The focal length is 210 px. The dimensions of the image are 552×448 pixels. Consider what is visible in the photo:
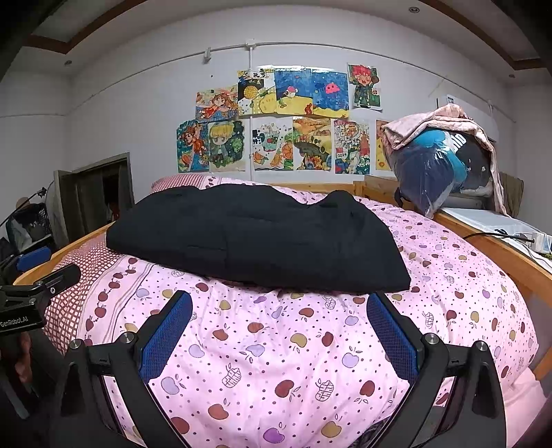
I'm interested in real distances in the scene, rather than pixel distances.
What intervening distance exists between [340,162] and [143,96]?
1625mm

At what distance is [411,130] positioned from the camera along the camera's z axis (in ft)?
1.976

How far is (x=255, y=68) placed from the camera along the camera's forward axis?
1.133m

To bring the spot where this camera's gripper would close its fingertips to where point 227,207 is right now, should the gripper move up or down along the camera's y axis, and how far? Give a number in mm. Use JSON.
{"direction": "up", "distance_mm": 78}

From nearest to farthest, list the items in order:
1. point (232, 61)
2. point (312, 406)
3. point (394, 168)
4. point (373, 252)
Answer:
1. point (312, 406)
2. point (373, 252)
3. point (394, 168)
4. point (232, 61)

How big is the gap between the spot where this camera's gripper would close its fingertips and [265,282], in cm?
17.2

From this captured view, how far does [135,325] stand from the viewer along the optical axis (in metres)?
0.190

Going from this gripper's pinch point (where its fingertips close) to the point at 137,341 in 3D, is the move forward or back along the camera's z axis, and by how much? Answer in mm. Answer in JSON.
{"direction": "back", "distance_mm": 68}

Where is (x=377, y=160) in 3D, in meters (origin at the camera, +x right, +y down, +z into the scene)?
(0.711, -0.516, 1.329)

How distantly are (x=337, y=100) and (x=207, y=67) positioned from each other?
0.953m

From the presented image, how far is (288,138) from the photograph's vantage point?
1.303 meters

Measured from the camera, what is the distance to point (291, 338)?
211 millimetres

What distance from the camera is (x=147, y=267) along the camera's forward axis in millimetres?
291

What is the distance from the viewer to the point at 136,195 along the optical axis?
1.445 metres

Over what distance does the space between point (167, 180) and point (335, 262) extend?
0.719m

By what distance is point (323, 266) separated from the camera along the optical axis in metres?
0.281

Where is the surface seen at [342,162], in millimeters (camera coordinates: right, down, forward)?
(442, -480, 1345)

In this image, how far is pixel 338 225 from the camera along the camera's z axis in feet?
1.136

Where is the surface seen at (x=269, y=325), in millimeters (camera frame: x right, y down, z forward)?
(-10, 114, 243)

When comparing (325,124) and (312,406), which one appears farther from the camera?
(325,124)

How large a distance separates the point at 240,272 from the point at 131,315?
16.3cm

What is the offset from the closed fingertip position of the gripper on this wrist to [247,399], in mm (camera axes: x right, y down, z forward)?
(-30, 122, 26)

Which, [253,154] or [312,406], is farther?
[253,154]

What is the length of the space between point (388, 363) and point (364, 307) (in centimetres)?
9.2

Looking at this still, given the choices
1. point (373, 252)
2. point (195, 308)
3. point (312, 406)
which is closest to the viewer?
point (312, 406)

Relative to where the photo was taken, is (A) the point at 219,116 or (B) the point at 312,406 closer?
(B) the point at 312,406

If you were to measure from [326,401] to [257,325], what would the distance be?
125mm
